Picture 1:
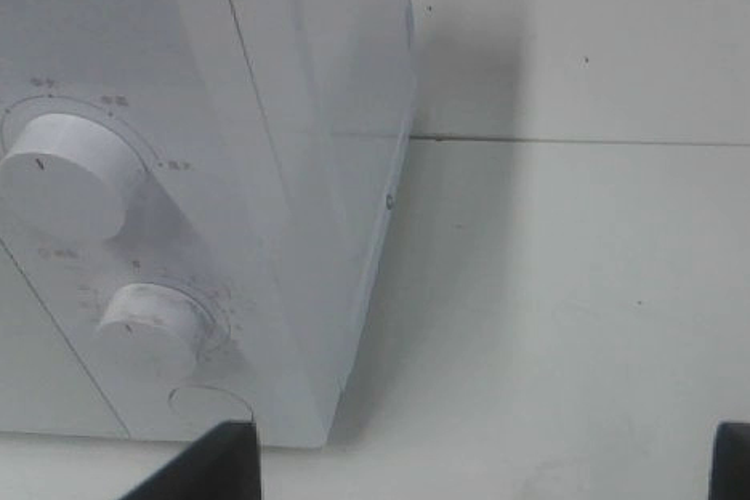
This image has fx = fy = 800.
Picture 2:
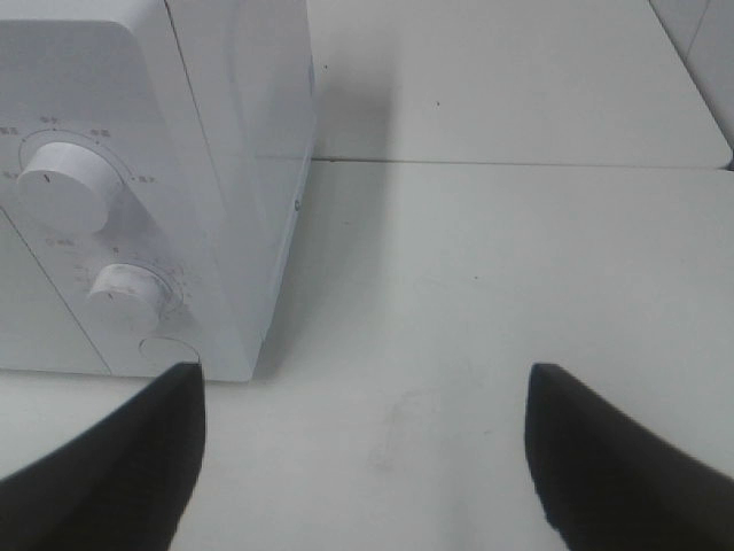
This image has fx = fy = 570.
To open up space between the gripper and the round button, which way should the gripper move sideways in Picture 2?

right

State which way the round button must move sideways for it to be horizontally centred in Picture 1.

right

